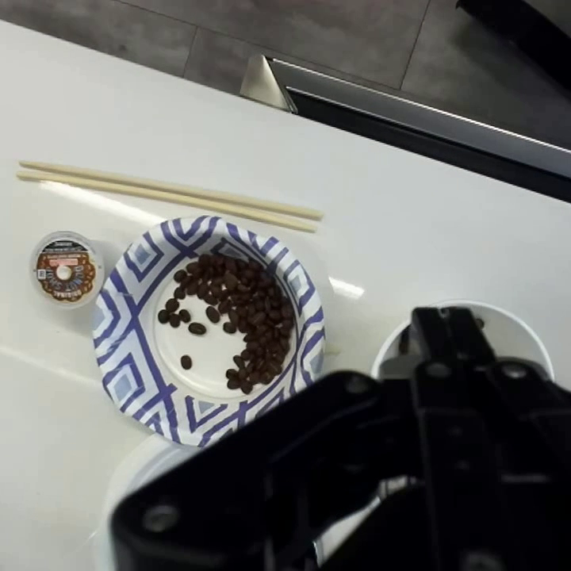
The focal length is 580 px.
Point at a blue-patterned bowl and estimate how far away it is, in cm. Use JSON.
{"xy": [180, 399], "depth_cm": 39.9}
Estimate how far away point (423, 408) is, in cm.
10.8
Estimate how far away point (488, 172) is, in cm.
43.2
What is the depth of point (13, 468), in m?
0.44
